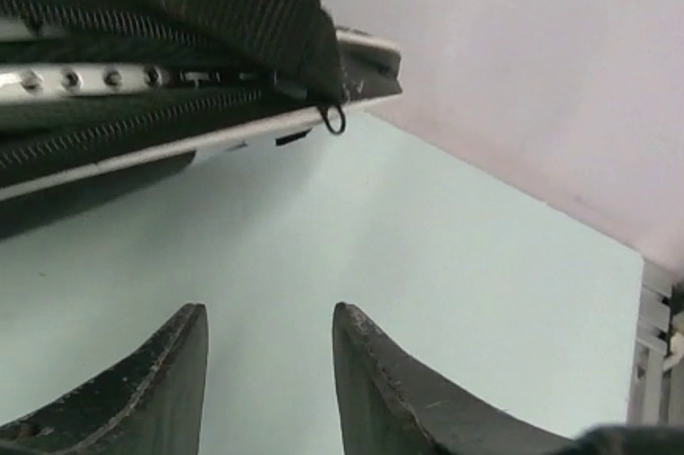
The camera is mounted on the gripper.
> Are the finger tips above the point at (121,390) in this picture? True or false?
true
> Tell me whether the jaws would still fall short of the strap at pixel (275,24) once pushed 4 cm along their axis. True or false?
true
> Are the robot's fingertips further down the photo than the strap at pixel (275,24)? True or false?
true
